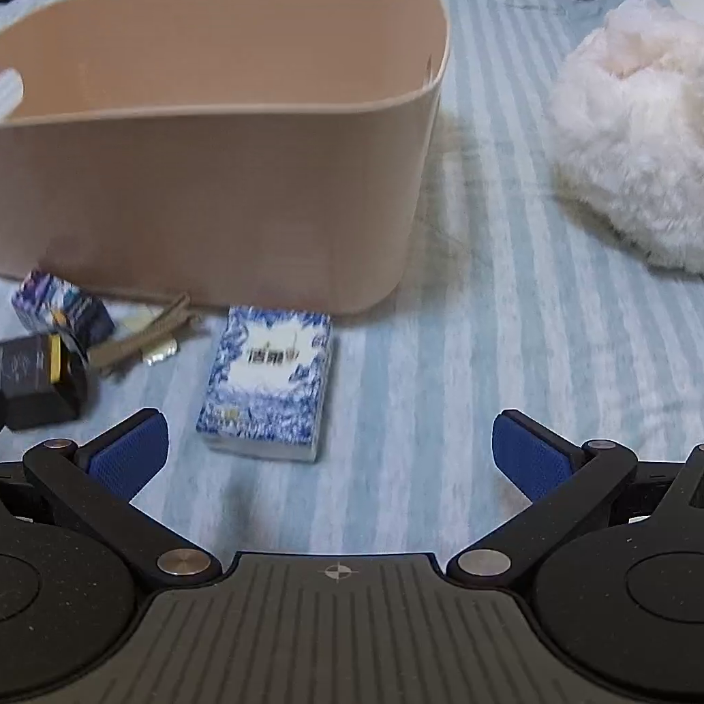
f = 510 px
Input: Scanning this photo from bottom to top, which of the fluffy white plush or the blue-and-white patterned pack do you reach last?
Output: the fluffy white plush
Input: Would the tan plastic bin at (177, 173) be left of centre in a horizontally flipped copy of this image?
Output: no
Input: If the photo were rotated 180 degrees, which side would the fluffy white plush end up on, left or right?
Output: left
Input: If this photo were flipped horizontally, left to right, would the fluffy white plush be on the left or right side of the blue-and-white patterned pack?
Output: left
